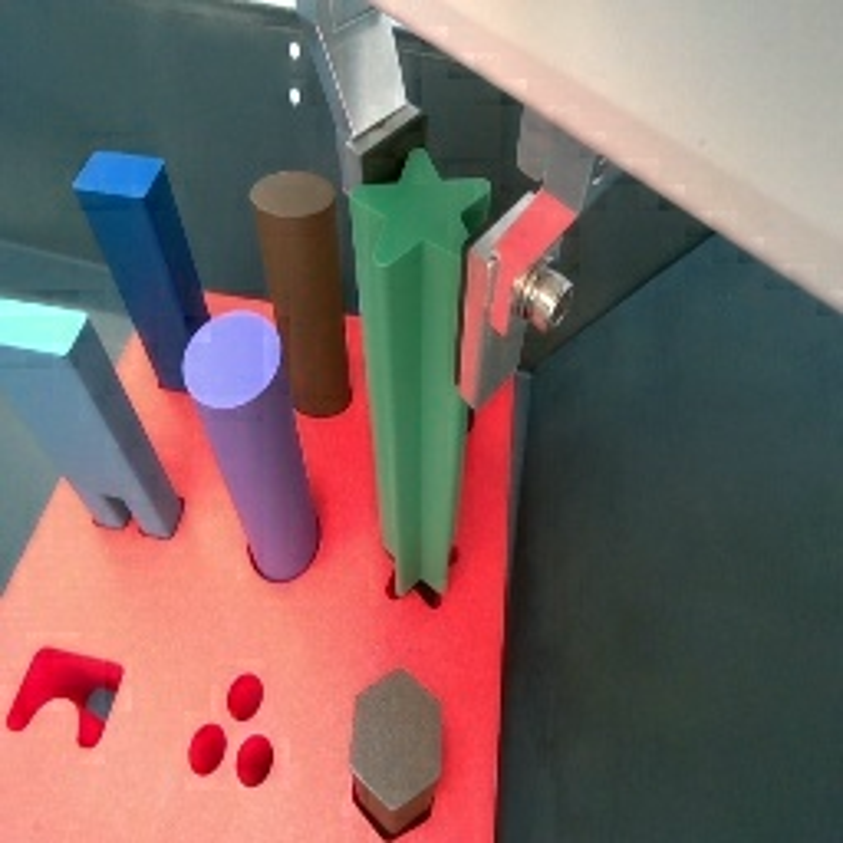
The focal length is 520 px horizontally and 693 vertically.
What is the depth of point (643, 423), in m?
0.27
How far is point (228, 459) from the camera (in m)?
0.18
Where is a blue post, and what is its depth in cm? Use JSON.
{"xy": [126, 199], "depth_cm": 20.8}
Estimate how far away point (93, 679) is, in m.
0.25
